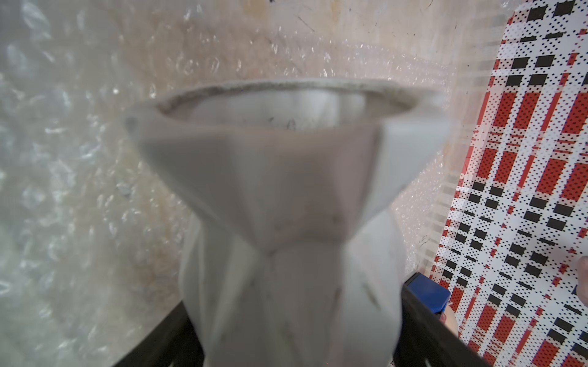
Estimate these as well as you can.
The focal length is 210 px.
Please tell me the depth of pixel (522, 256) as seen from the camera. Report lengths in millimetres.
466mm

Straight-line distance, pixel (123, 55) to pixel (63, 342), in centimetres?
11.7cm

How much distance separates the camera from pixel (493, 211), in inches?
19.5in

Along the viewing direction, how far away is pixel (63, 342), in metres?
0.090m

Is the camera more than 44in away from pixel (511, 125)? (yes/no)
no

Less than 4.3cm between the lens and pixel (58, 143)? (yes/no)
no

